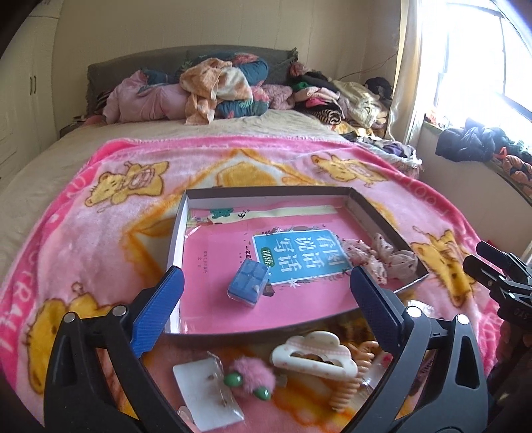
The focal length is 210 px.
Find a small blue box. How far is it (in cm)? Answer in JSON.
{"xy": [248, 283], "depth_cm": 19.1}
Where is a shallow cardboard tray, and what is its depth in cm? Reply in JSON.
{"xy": [176, 233], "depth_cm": 22.8}
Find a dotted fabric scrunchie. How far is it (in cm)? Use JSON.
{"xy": [392, 256], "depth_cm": 22.4}
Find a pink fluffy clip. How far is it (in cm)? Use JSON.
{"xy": [253, 373], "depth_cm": 11.7}
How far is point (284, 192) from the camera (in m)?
0.343
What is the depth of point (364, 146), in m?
1.311
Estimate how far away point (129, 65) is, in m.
1.223
